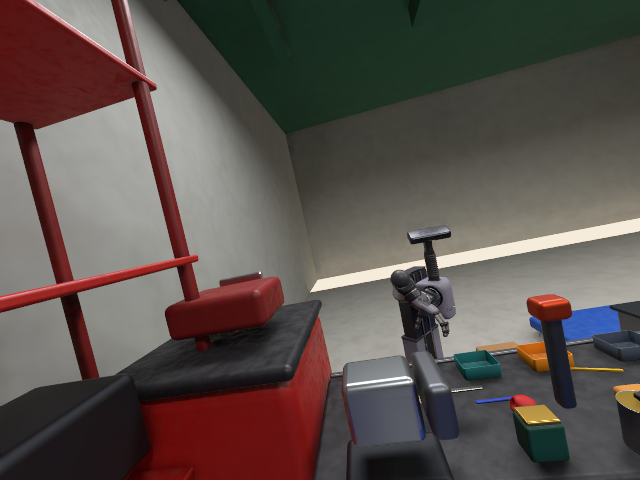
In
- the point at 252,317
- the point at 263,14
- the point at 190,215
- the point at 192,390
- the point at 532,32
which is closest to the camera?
the point at 192,390

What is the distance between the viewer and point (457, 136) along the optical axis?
766.6 centimetres

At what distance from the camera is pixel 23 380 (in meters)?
1.171

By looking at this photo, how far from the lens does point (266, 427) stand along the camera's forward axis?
780mm

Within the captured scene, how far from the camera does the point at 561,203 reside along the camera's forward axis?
7434mm

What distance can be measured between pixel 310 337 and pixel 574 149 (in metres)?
9.868

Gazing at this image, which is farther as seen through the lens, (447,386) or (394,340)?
(394,340)

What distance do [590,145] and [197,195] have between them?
10051 millimetres

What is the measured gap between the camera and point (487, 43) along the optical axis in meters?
5.747

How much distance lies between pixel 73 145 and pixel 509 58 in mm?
9012

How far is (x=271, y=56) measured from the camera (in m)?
4.651

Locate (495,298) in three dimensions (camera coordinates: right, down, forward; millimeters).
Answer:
(2680, 893, 4006)

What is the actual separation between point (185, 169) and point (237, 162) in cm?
145.5

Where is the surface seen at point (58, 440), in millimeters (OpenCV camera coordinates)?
(-598, 459, 600)

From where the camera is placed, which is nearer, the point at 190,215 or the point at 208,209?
the point at 190,215

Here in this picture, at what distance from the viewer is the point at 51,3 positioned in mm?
1667

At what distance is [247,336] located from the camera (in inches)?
41.91

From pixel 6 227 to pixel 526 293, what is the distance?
5379 millimetres

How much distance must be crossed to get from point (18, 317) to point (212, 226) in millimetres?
1855

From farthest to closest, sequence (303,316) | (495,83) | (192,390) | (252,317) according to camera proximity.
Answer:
(495,83)
(303,316)
(252,317)
(192,390)

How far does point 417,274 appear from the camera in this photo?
5.375 feet

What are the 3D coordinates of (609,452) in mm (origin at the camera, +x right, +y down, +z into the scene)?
(695, 510, 630)

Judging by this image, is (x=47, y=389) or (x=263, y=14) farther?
(x=263, y=14)
